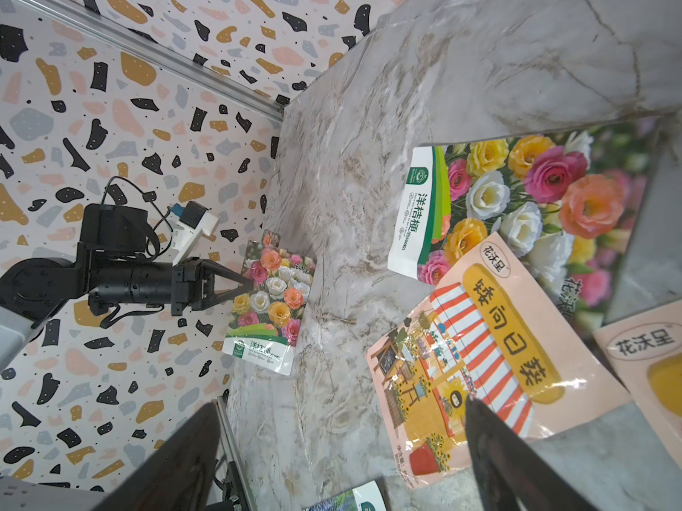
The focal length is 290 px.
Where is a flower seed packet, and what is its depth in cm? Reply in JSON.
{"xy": [551, 190], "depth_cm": 18.2}
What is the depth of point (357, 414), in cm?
29.6
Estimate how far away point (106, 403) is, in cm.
64.3
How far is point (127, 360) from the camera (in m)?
0.656
